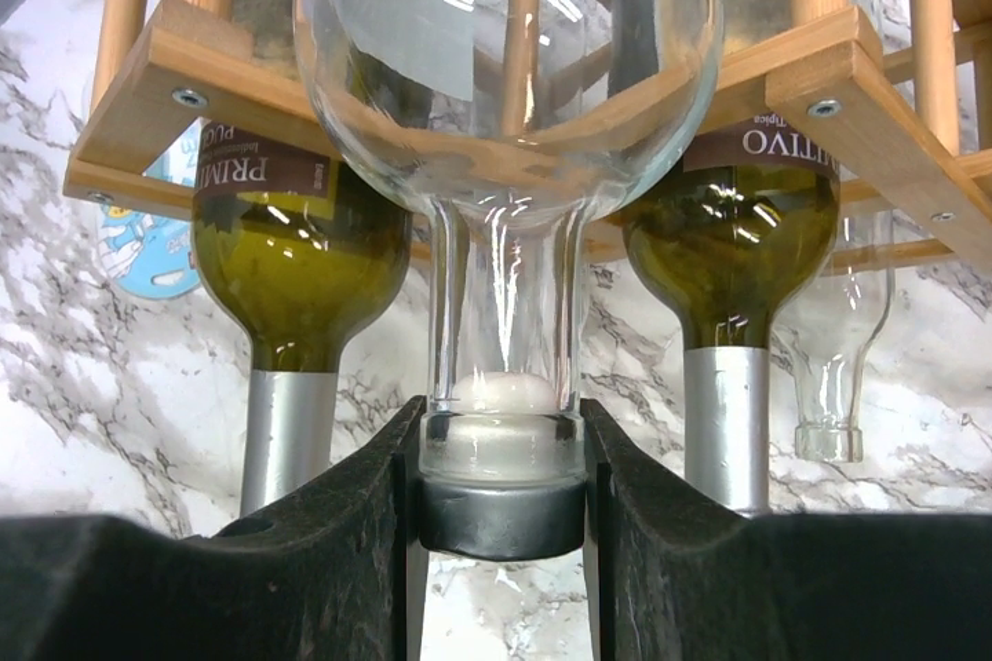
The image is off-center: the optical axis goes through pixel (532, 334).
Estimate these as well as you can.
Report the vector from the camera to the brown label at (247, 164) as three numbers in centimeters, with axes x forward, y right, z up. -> (18.4, -8.8, 5.2)
